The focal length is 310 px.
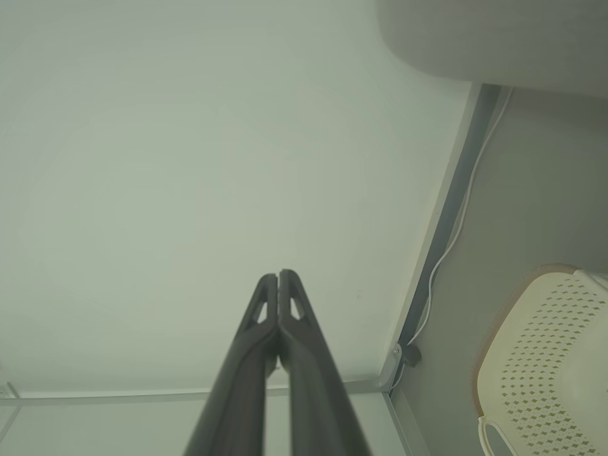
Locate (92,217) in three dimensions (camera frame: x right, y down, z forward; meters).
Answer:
(-0.466, -0.024, 0.650)

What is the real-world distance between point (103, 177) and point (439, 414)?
101.2 centimetres

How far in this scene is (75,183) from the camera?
61.4 cm

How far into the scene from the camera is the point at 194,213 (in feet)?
2.258

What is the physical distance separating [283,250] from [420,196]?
35.0cm

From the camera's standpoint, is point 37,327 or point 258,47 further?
point 37,327

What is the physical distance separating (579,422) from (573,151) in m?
0.414

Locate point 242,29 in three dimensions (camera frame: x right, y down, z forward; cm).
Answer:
(-10.9, -34.4, 55.9)

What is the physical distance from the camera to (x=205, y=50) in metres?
0.561

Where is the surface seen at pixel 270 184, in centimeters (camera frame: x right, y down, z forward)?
(-7.8, -9.4, 69.3)

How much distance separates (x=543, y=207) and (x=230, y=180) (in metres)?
0.584

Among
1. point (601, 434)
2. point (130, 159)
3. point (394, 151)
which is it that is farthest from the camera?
point (394, 151)

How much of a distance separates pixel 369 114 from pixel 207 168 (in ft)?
1.149

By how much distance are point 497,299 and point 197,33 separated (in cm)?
76.1

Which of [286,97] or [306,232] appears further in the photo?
[306,232]

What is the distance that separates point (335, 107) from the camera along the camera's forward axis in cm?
64.9

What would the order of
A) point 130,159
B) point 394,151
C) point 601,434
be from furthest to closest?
point 394,151 → point 130,159 → point 601,434

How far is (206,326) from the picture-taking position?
835mm

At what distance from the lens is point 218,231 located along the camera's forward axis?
719mm

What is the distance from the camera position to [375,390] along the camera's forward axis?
1011 mm

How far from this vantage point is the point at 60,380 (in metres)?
0.834

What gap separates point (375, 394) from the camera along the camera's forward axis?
1.026 m

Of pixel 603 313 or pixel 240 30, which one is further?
pixel 240 30
